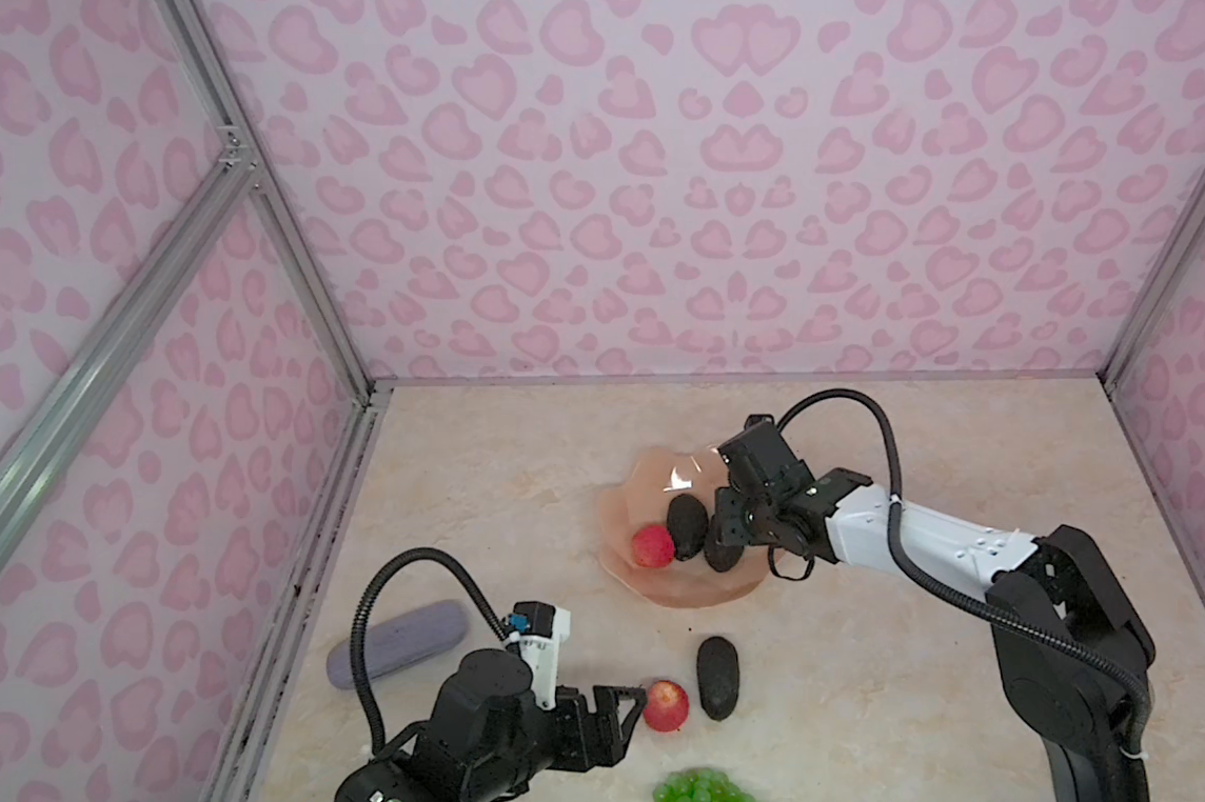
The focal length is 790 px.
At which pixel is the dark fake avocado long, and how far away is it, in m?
(688, 520), 1.025 m
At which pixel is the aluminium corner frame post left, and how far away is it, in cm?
(328, 298), 113.2 cm
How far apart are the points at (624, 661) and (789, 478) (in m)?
0.335
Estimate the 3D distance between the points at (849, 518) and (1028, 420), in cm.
65.0
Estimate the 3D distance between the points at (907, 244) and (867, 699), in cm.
60.6
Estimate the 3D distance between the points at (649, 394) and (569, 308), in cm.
17.8
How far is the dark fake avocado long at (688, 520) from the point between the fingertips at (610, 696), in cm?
29.7
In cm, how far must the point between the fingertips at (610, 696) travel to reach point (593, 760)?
10.7
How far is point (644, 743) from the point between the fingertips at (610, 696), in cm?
13.0
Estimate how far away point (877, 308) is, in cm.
117.4
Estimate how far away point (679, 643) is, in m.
0.951
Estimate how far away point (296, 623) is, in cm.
99.8
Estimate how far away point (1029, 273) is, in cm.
112.3
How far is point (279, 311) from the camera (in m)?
1.064
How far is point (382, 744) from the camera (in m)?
0.600
